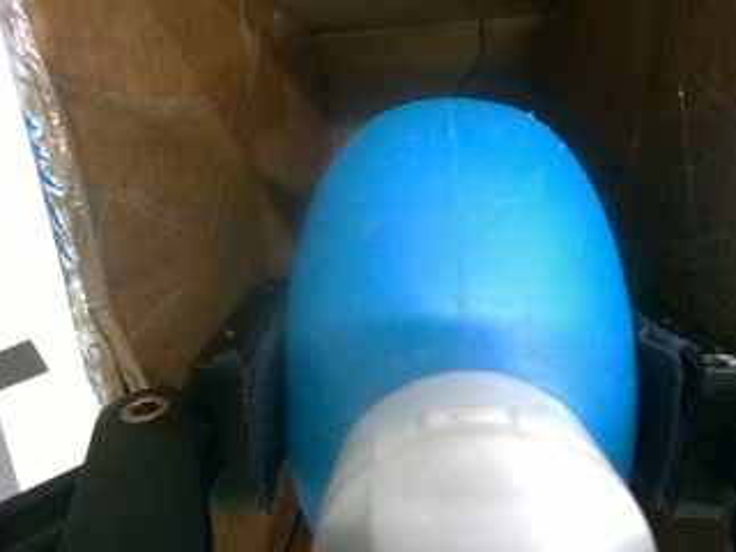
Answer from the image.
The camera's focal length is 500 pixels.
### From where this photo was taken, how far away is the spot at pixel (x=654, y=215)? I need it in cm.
10.6 cm

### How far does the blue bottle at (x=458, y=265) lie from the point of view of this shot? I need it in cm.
7.2 cm

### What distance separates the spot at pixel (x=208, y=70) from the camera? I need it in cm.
10.7 cm

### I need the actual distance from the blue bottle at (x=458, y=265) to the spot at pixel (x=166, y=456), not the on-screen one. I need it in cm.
4.5 cm

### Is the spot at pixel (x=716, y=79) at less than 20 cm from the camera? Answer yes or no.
Yes

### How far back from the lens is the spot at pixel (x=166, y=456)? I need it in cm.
6.0 cm

